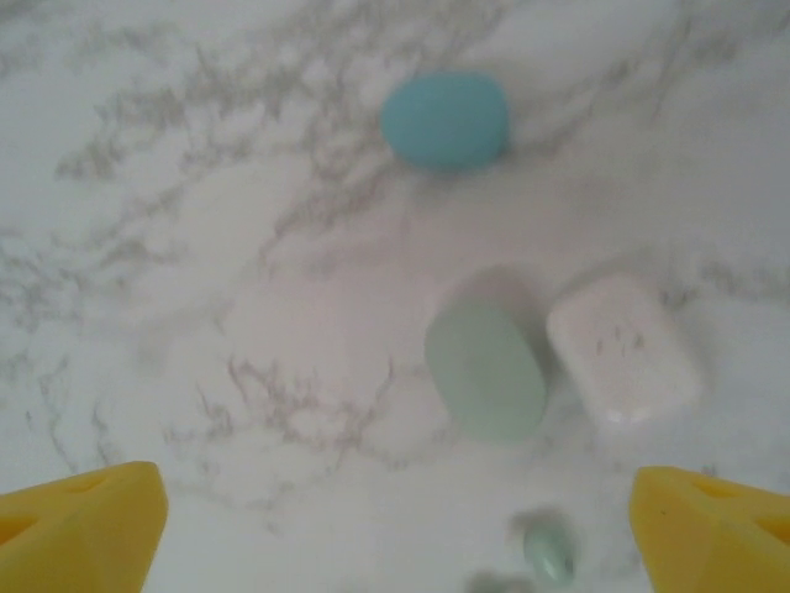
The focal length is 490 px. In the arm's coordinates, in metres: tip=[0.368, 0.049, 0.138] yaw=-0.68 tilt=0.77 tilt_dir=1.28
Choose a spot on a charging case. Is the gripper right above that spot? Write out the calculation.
Charging case: at (444, 120)
Where the gripper would land: (499, 452)
Offset right in the picture ~ -0.012 m
Offset up in the picture ~ 0.144 m
Picture right, in the arm's axes = (cos(yaw), sin(yaw)) = (cos(-0.68), sin(-0.68)) = (0.778, -0.629)
Picture up, in the arm's axes = (-sin(yaw), cos(yaw)) = (0.629, 0.778)
Move = offset right * picture right + offset up * picture up = -0.012 * (0.778, -0.629) + 0.144 * (0.629, 0.778) = (0.081, 0.120) m
New position = tip + move = (0.368, 0.049) + (0.081, 0.120) = (0.449, 0.169) m
Distance to move = sqrt(0.081**2 + 0.120**2) = 0.145 m
Lined up (within 0.02 m)? 0.145 >= 0.02, so no
